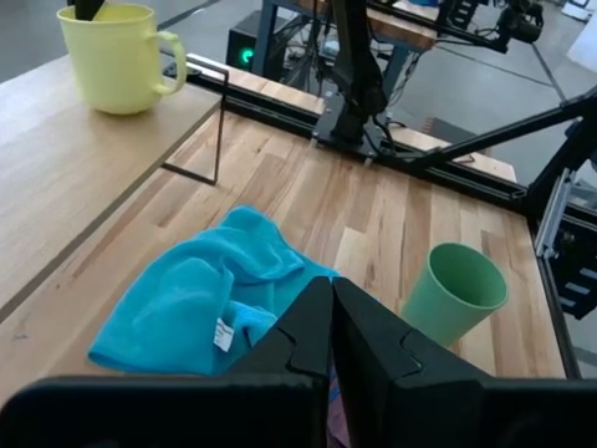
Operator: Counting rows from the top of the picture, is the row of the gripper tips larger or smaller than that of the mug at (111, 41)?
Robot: larger
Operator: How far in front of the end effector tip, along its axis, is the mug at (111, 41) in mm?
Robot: 301 mm
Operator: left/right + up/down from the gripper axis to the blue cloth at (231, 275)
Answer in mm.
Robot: left 81 mm, down 134 mm
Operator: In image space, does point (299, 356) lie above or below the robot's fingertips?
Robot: below
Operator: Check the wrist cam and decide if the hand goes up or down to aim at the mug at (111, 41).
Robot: up
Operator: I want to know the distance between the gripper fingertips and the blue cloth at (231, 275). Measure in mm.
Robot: 319 mm
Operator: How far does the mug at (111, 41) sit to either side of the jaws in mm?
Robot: left 183 mm
